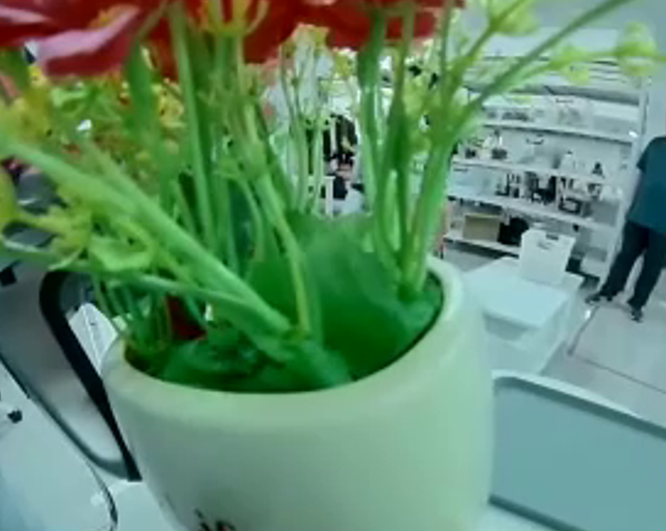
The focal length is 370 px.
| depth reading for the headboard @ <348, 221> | headboard not visible |
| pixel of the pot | <302, 439> |
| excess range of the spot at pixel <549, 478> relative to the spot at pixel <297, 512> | 10.6 inches |
